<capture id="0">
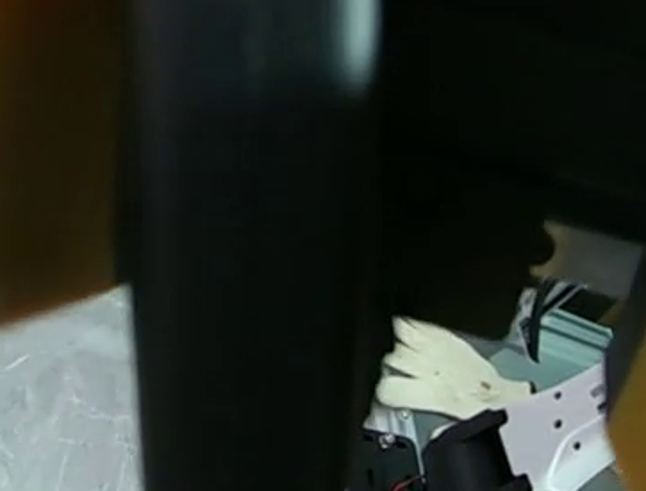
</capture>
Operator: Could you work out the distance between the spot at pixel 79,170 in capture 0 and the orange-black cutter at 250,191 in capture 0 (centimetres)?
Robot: Roughly 4.0 cm.
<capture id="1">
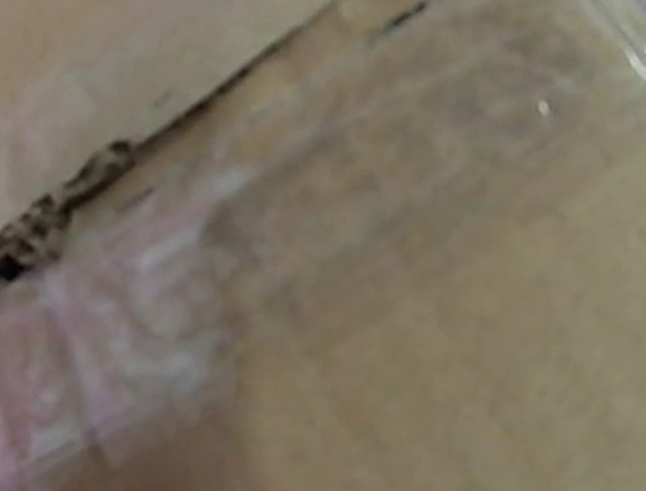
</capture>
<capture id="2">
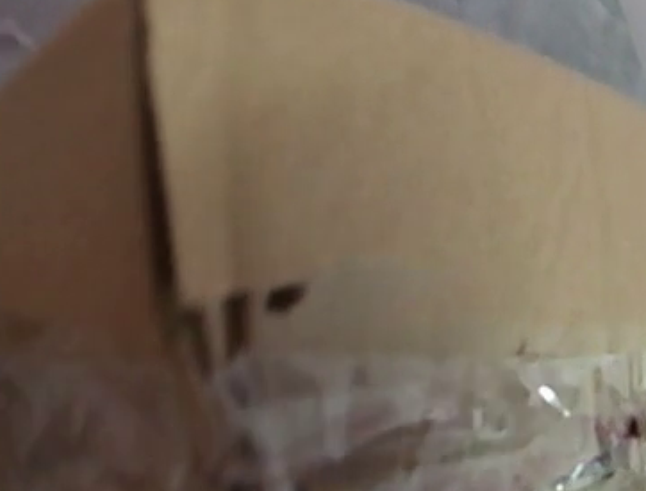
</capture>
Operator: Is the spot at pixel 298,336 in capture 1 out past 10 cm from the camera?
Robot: No.
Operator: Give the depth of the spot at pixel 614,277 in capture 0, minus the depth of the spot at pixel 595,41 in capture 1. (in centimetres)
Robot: 3.4 cm.
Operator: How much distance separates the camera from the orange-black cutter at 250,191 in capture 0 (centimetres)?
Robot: Roughly 4.4 cm.
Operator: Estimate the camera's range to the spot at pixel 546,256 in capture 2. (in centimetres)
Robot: Roughly 11.9 cm.
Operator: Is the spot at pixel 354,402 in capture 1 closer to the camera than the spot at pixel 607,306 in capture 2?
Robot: Yes.
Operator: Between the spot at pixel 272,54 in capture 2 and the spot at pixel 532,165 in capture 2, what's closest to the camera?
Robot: The spot at pixel 272,54 in capture 2.
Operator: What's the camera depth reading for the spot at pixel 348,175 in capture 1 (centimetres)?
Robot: Roughly 7.1 cm.
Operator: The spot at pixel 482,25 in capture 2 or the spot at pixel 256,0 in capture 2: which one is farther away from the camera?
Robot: The spot at pixel 482,25 in capture 2.
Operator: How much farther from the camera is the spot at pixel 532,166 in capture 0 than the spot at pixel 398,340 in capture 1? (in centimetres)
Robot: 2.5 cm.
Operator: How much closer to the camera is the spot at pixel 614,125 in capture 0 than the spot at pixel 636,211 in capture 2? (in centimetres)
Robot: 5.7 cm.
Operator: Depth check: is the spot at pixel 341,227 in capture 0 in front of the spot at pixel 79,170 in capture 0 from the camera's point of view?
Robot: Yes.
